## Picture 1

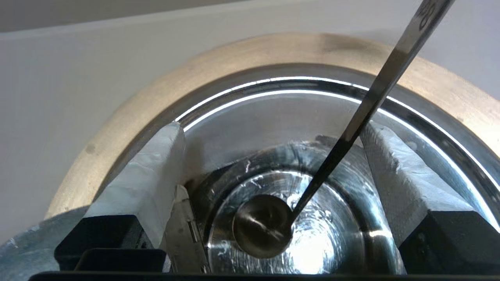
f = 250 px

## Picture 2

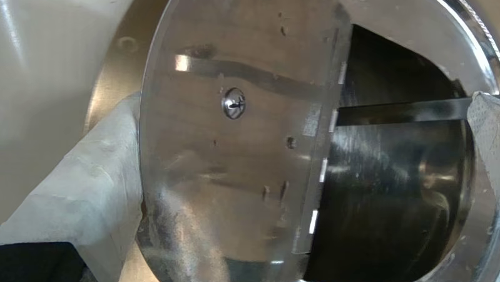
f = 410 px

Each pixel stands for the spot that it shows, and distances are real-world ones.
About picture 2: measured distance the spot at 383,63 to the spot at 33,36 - 165 mm
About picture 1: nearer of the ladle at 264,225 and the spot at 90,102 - the ladle at 264,225
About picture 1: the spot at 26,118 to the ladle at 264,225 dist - 188 mm
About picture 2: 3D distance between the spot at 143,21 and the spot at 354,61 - 107 mm
